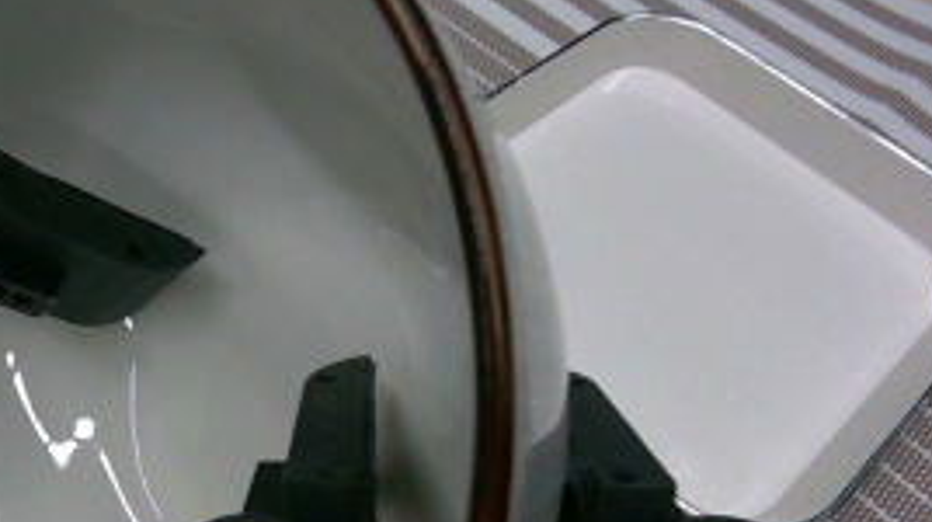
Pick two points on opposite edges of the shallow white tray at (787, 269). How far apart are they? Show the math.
Physical size ≈ 15.0 cm
Edge pixels: (510, 87), (906, 416)
Size in the image = √((906 - 510)² + (416 - 87)²) = 515 px
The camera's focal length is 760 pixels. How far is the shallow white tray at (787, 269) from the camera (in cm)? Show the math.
Distance from the camera = focal length · physical size / size in the image = 760 · 15.0 / 515 = 22.1 cm
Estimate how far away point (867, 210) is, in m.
0.248
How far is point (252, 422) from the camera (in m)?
0.145
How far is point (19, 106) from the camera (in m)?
0.111
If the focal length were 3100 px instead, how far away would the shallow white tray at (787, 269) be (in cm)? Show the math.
Distance from the camera = focal length · physical size / size in the image = 3100 · 15.0 / 515 = 90.3 cm
